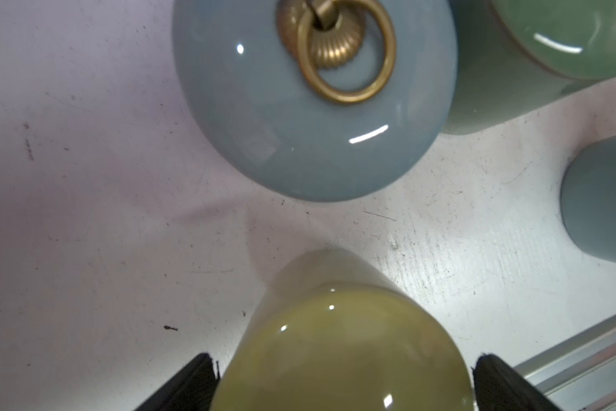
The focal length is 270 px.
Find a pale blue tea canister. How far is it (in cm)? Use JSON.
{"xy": [316, 62], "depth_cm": 6.5}
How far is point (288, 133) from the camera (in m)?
0.069
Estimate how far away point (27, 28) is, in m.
0.138
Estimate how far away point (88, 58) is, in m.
0.143
